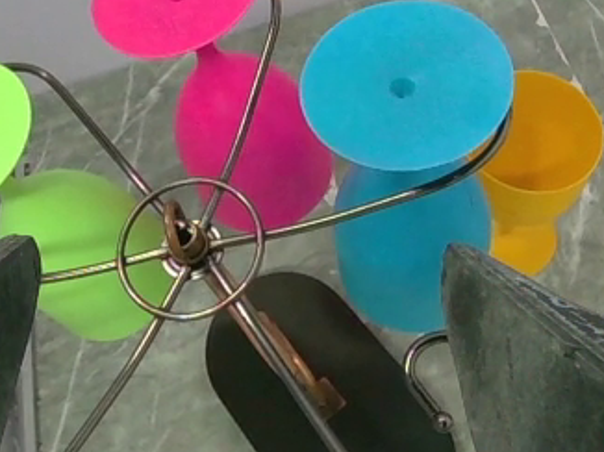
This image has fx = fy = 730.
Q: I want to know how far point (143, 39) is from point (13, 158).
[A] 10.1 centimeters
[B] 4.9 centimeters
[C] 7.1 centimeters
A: [C] 7.1 centimeters
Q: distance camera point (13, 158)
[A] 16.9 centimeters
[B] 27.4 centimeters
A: [B] 27.4 centimeters
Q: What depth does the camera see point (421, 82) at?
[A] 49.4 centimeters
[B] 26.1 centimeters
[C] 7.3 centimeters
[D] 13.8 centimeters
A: [B] 26.1 centimeters
